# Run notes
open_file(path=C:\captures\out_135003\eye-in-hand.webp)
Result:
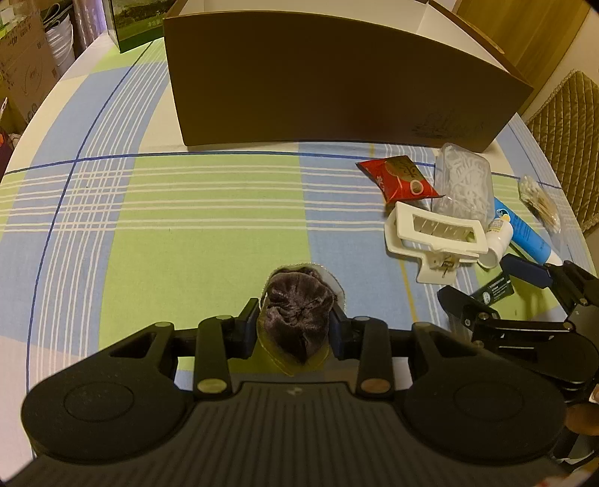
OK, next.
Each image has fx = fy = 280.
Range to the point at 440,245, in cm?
17.7 centimeters

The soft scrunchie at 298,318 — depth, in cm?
13.0 centimeters

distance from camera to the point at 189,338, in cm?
9.1 centimeters

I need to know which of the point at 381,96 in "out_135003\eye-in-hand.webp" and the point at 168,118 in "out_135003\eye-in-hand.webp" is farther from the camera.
the point at 168,118 in "out_135003\eye-in-hand.webp"

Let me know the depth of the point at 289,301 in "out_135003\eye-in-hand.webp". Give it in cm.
13.3 centimeters

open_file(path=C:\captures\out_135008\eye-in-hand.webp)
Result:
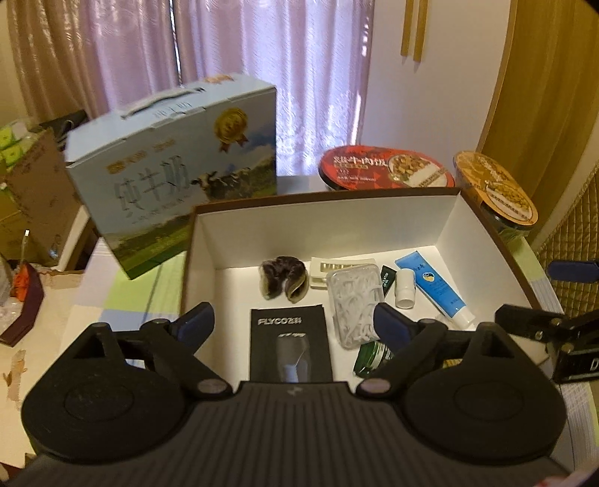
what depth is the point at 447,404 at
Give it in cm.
4.7 centimeters

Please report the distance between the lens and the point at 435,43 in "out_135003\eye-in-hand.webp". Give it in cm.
14.7 centimeters

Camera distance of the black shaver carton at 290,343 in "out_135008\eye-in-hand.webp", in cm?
25.8 centimeters

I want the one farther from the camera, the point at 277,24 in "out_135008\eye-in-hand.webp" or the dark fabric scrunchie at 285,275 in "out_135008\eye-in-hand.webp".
the point at 277,24 in "out_135008\eye-in-hand.webp"

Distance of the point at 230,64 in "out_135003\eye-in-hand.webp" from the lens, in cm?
15.4 centimeters

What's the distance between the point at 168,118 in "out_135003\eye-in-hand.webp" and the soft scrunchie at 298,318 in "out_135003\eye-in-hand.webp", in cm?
22.4 centimeters

